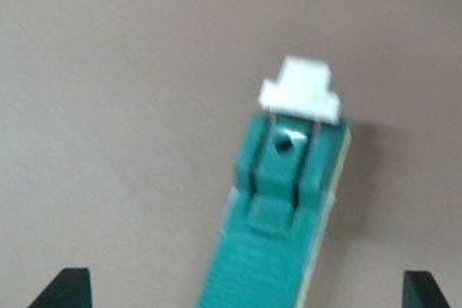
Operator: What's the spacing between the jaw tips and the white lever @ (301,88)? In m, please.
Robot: ~0.12 meters.
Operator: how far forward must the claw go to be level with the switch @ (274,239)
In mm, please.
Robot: ~91 millimeters.
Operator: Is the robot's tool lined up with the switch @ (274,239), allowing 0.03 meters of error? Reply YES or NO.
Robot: YES.
